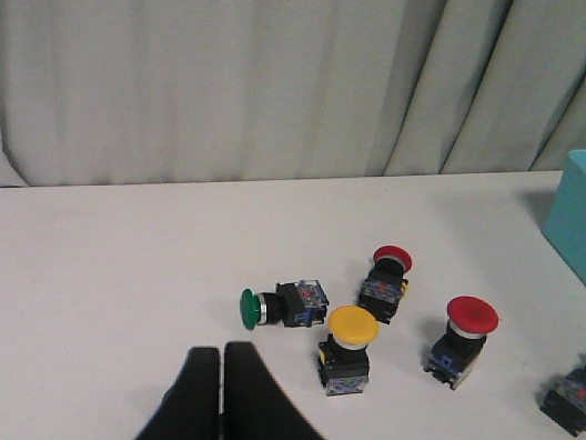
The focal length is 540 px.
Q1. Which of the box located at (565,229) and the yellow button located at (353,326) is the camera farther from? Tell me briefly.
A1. My answer is the box.

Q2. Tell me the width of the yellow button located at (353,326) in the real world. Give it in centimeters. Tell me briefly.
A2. I'd estimate 3.8 cm.

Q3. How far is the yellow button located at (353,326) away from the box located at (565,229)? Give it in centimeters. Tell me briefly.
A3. 32.6 cm

